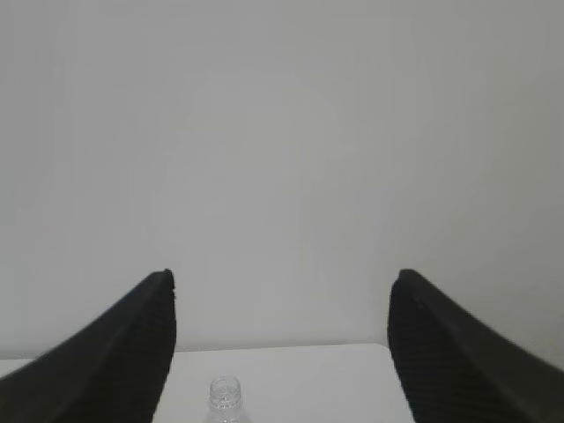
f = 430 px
Move the end effector until it points at the bottle — how far in each direction, sideways and vertical?
(A) 4.6 centimetres right and 25.9 centimetres down (B) 4.6 centimetres right and 25.9 centimetres up (C) 4.6 centimetres left and 25.9 centimetres up (D) 4.6 centimetres left and 25.9 centimetres down
Answer: D
Is the bottle beyond where the jaws end up after a 41 centimetres advance along their pointing direction?
(A) Yes (B) No
Answer: B
